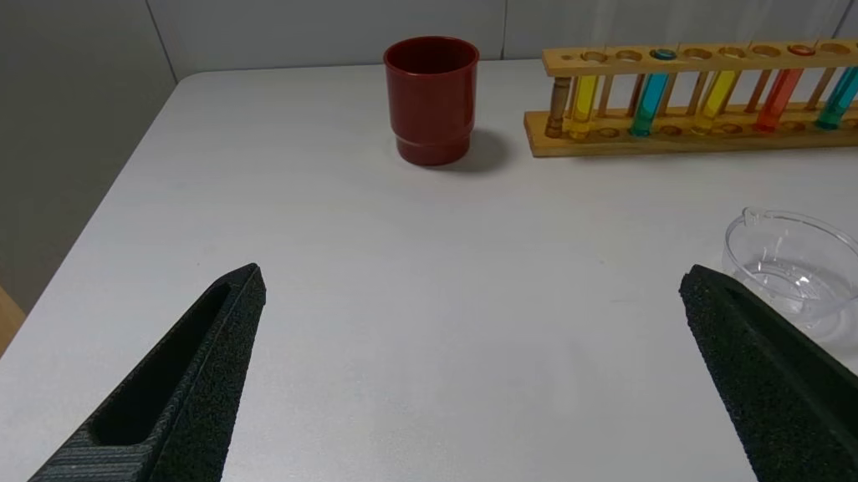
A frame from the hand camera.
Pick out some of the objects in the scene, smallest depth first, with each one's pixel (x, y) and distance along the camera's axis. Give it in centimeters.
1. dark red cup: [431, 80]; 43.6 cm
2. colored test tube: [655, 83]; 47.2 cm
3. colored test tube: [723, 83]; 47.6 cm
4. colored test tube: [768, 115]; 49.6 cm
5. colored test tube: [579, 126]; 50.1 cm

